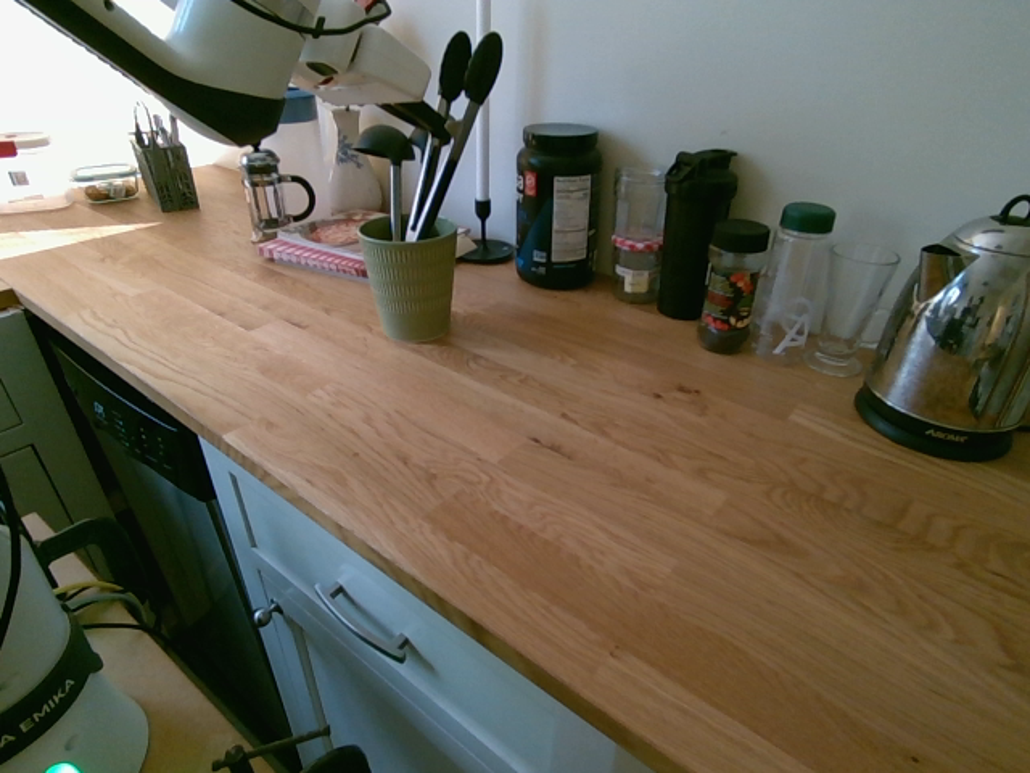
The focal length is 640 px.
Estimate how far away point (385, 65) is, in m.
0.621
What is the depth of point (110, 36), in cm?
43.7
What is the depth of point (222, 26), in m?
0.499
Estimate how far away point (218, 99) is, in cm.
50.6
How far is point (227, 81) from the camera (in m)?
0.507
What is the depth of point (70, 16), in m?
0.435
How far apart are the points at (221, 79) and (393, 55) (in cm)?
18.3
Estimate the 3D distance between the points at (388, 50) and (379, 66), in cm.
1.9
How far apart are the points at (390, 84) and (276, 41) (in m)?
0.132
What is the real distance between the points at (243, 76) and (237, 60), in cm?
1.2
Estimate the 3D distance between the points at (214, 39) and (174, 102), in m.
0.062
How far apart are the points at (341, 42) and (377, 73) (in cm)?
4.0
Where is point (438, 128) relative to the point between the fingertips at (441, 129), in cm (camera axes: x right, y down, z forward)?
-0.2, 0.3, -1.3
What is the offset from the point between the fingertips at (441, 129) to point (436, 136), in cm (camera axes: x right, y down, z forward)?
-0.5, 1.1, -0.8
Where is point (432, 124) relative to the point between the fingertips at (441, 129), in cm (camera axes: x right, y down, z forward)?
-0.9, 0.3, -2.2
